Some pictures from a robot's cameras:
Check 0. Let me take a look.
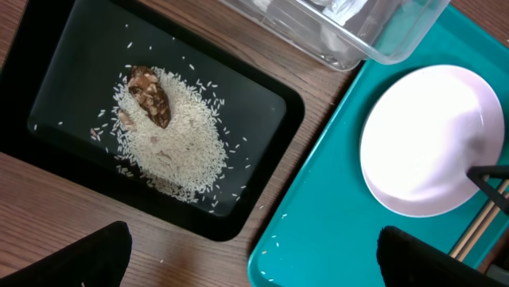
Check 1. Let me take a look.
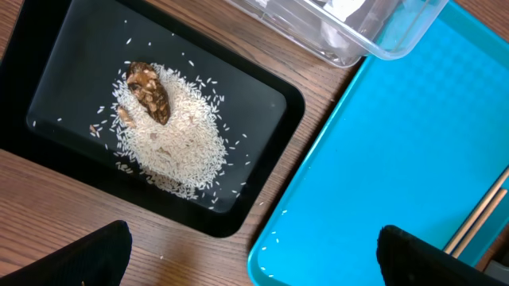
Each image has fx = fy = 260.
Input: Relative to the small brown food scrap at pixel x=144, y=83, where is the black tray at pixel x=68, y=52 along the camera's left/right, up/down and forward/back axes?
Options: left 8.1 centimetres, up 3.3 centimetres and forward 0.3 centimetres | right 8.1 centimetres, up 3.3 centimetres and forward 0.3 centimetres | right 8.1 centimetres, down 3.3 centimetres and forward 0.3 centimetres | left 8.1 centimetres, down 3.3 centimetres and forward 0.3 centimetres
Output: left 8.1 centimetres, up 3.3 centimetres and forward 0.3 centimetres
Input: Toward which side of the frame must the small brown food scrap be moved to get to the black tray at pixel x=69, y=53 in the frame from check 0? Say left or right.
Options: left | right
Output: left
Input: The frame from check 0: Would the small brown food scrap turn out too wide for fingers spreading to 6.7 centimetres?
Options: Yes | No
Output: No
